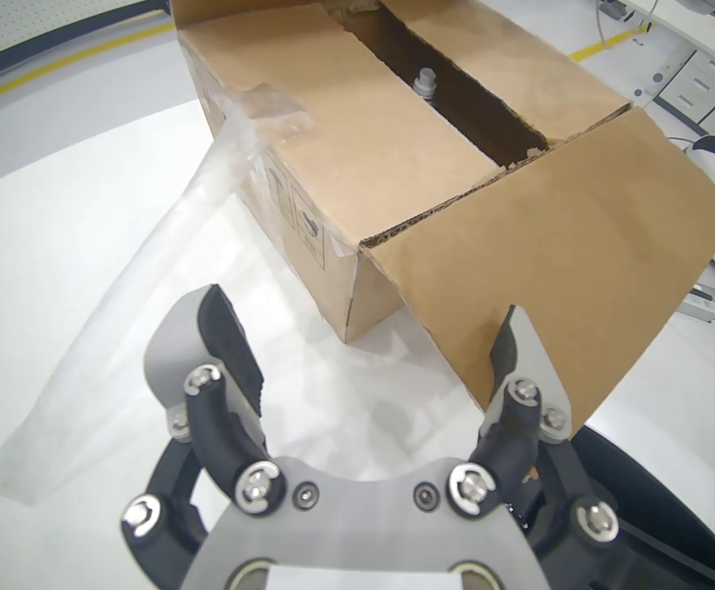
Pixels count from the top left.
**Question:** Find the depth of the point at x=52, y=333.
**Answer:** Somewhere near 0.259 meters.

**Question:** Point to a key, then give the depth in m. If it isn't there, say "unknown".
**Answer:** unknown

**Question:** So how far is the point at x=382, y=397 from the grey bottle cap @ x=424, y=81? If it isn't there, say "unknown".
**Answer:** It's about 0.307 meters.

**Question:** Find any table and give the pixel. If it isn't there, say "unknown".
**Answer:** x=66, y=218

